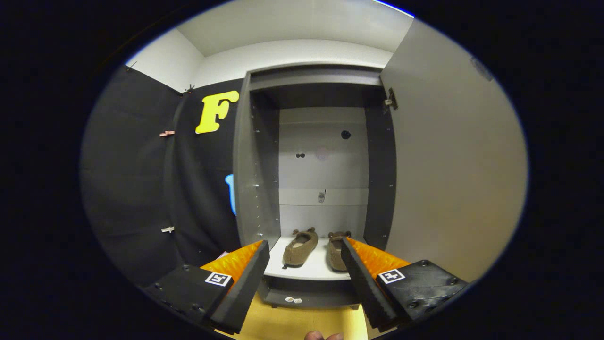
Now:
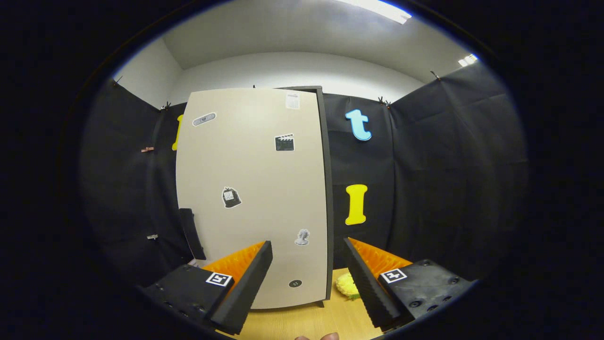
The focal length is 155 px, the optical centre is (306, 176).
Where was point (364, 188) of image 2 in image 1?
hidden
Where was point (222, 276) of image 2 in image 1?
on the gripper
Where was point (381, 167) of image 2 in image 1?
hidden
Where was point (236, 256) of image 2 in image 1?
on the gripper
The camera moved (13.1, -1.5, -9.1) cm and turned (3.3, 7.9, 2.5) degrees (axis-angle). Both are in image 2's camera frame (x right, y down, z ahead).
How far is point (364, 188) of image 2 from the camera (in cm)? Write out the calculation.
Same point in image 1: hidden, so can't triangulate
Estimated depth ≈ 77.5 cm
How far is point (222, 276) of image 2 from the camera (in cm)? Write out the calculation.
Same point in image 1: it moves with the camera, so can't triangulate
Estimated depth ≈ 6.6 cm
